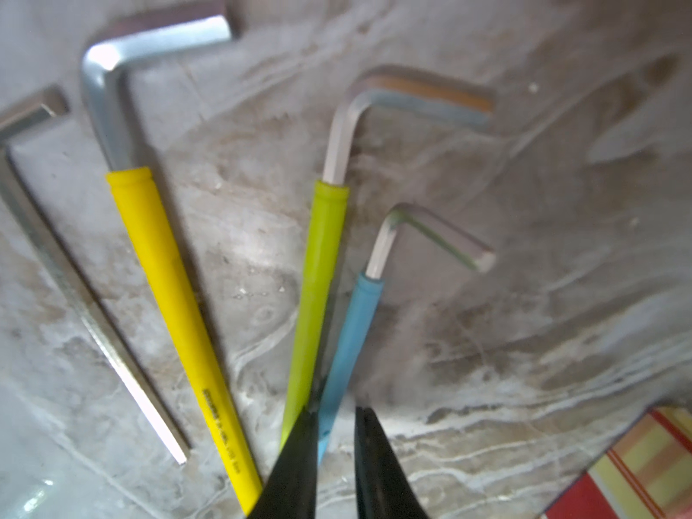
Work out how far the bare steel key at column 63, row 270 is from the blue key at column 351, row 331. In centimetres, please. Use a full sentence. The distance separating the bare steel key at column 63, row 270 and the blue key at column 351, row 331 is roughly 8.4 cm.
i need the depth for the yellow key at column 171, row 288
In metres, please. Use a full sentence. Relative to the camera, the yellow key at column 171, row 288 sits at a depth of 0.077 m.
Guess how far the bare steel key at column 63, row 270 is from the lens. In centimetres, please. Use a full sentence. The depth of the bare steel key at column 63, row 270 is 8.1 cm.
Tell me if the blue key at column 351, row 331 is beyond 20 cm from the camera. no
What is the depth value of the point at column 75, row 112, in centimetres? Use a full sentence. The distance between the lens and the point at column 75, row 112 is 6.8 cm.
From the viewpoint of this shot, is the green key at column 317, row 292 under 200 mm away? yes
